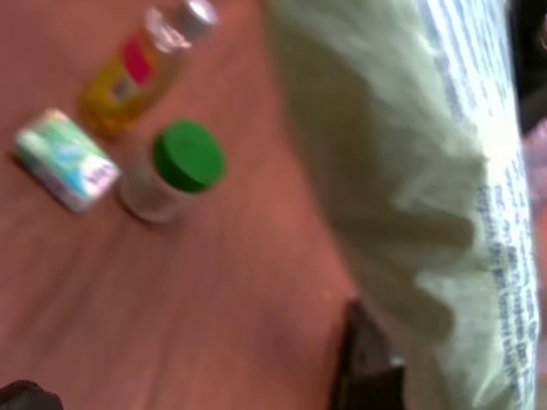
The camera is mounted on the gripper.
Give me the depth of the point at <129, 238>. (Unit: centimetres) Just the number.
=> 50.0
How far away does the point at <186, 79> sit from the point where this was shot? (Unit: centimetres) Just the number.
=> 67.0
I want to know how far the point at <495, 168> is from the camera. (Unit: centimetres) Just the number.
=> 9.2
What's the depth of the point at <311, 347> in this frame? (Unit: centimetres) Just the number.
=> 60.1
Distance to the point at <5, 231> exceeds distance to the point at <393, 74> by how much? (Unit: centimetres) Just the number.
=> 34.2
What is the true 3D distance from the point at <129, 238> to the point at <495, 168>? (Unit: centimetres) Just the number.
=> 44.2
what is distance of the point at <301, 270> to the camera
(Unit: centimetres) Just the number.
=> 65.3
